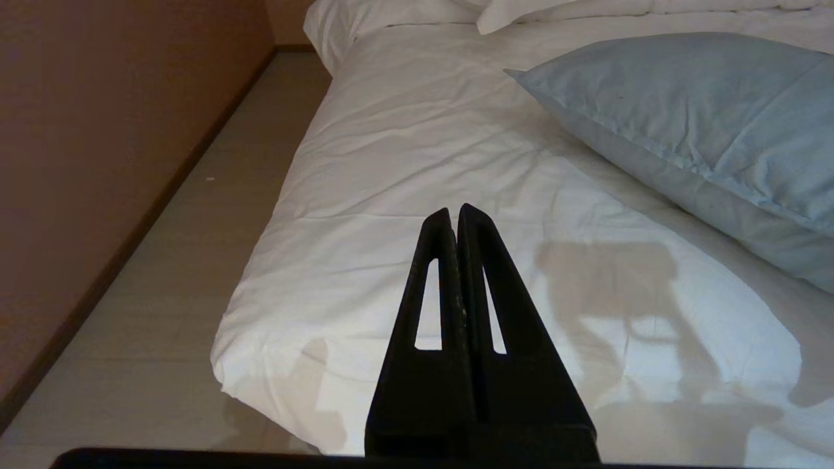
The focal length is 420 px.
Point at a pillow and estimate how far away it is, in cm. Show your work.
Position in the image: (702, 106)
Endpoints: (663, 193), (760, 39)
Size in pixels = sqrt((760 - 663)**2 + (193 - 39)**2) = 182 px
Real size ~ 19.9 cm
Depth = focal length * real size / size in pixels = 420 * 19.9 / 182 = 45.9 cm
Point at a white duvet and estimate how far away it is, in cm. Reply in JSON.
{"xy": [693, 334], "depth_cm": 39.9}
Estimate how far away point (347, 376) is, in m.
0.434
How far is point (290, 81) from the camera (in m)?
2.150
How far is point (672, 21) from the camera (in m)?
1.008
